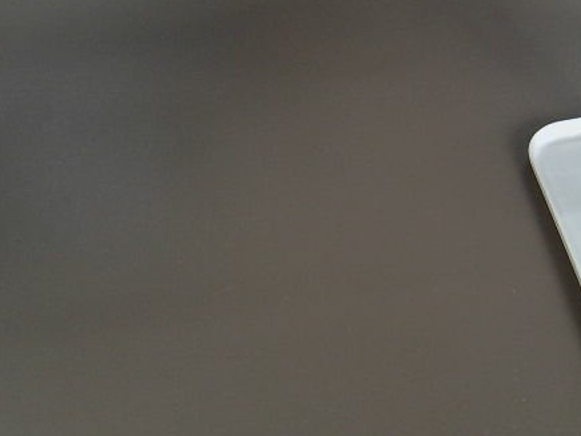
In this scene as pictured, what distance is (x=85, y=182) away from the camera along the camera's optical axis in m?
0.59

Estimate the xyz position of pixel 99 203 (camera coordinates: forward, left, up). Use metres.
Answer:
(0.567, 0.170, 0.013)

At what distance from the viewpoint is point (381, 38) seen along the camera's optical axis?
63.2cm

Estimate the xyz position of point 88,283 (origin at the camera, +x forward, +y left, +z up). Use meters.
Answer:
(0.514, 0.162, -0.053)

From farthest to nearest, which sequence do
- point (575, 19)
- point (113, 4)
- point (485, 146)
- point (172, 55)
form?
1. point (113, 4)
2. point (172, 55)
3. point (575, 19)
4. point (485, 146)

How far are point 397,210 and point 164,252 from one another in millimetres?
194

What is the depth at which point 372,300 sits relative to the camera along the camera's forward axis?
44.9 centimetres

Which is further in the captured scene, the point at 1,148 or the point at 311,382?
the point at 1,148

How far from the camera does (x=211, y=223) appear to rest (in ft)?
1.73

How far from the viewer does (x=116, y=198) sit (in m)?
0.57

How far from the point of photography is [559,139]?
50.2cm

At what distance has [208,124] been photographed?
0.60 meters

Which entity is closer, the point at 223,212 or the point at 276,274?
the point at 276,274

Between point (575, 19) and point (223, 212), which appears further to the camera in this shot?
point (575, 19)

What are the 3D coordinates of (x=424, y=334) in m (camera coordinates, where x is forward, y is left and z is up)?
(0.424, -0.093, -0.081)

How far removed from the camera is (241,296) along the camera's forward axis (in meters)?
0.47

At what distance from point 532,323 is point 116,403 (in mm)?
294

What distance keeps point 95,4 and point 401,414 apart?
2.074ft

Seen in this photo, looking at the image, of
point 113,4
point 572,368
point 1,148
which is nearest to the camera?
point 572,368

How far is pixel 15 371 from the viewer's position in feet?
1.56

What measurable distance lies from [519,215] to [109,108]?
419 millimetres

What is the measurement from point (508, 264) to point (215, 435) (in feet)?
0.78

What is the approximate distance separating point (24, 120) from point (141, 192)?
0.19 meters
